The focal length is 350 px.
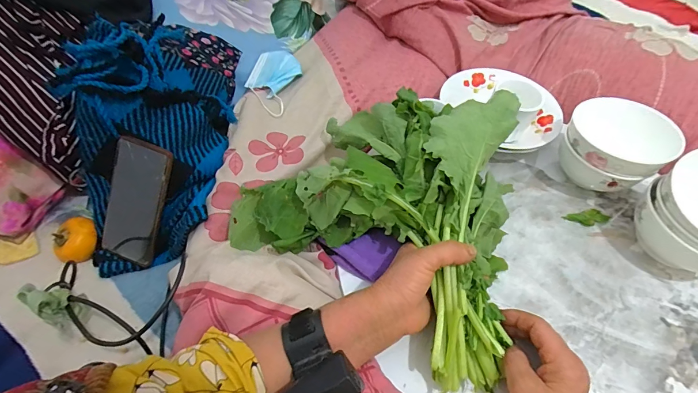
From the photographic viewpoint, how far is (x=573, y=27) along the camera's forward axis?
23.89 inches

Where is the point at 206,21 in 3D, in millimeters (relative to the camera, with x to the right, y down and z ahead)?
(-240, -295, 588)

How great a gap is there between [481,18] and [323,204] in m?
0.512

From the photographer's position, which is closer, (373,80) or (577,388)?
(577,388)

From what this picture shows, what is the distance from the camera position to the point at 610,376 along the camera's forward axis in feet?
1.129

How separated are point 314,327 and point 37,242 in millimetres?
450

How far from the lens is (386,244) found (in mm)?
397

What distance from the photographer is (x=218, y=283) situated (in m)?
0.349

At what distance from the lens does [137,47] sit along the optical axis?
469 mm

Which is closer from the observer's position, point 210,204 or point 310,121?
point 210,204

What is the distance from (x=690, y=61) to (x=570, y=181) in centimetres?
26.6

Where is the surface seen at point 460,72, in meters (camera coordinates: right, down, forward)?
(0.181, -0.202, 0.567)

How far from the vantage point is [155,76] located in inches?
18.26

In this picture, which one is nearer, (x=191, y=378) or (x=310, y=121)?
(x=191, y=378)

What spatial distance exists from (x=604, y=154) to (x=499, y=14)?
375 mm

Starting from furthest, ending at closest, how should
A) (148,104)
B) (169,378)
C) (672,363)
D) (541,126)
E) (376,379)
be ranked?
(541,126) → (148,104) → (672,363) → (376,379) → (169,378)

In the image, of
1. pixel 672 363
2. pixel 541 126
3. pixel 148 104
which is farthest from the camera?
pixel 541 126

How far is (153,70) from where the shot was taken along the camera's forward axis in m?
0.465

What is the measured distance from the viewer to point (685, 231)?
37.3 centimetres

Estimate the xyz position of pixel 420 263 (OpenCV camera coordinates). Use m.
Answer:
(0.064, 0.060, 0.313)

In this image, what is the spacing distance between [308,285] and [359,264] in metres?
0.059

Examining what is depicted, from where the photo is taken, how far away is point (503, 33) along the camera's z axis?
624 mm

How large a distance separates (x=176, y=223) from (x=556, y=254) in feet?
1.601
